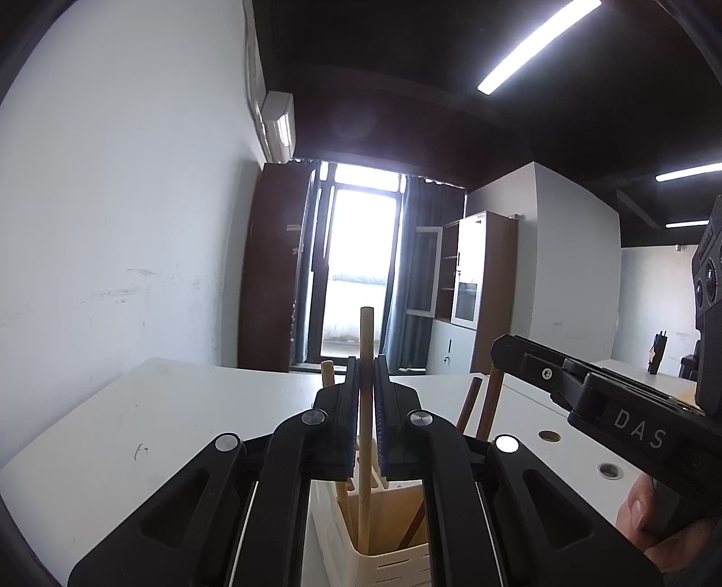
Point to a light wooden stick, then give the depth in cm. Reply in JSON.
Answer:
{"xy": [367, 334], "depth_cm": 12.6}

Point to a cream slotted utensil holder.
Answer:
[397,560]

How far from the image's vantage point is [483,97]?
1763 millimetres

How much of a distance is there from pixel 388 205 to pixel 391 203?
52 millimetres

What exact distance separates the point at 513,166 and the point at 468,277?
122.5cm

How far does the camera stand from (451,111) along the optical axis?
2058mm

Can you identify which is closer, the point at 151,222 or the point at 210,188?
the point at 151,222

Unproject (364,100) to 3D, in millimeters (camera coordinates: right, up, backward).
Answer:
(-4, 1798, -2059)

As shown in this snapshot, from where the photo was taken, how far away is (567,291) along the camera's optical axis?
2.010 m

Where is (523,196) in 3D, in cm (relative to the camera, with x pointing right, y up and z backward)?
(143.2, 91.5, -208.8)

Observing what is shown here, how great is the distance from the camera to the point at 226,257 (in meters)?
1.528

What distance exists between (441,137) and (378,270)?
5.531 feet

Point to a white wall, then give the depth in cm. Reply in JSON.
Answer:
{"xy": [136, 226], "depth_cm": 57.4}

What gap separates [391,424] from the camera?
76 mm

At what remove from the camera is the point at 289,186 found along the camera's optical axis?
77.17 inches

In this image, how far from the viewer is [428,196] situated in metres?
3.067

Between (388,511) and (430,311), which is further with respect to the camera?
(430,311)

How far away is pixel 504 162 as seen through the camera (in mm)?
2325

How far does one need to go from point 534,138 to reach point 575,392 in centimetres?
289.2

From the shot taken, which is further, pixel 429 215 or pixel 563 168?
pixel 429 215
